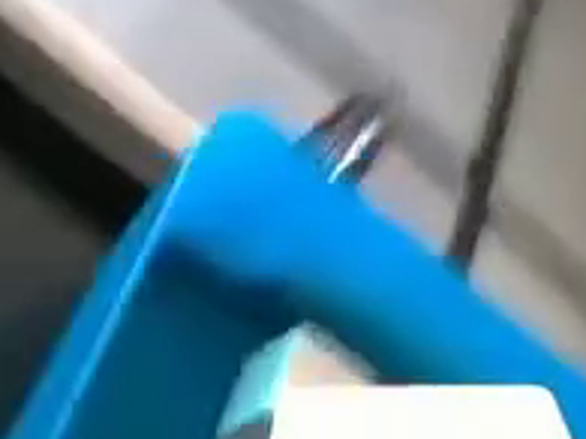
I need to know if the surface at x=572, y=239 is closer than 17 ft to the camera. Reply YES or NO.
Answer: YES.
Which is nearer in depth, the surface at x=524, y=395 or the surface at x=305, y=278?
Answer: The surface at x=524, y=395.
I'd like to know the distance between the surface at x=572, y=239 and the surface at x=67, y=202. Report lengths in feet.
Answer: 6.7 ft.
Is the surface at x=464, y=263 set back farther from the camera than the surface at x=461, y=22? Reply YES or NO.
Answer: NO.
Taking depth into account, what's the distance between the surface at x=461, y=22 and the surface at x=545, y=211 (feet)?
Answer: 1.6 ft.
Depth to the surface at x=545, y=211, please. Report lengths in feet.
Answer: 7.2 ft.
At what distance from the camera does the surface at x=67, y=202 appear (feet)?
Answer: 1.0 ft.
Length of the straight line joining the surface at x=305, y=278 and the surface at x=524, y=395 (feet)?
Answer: 0.6 ft.
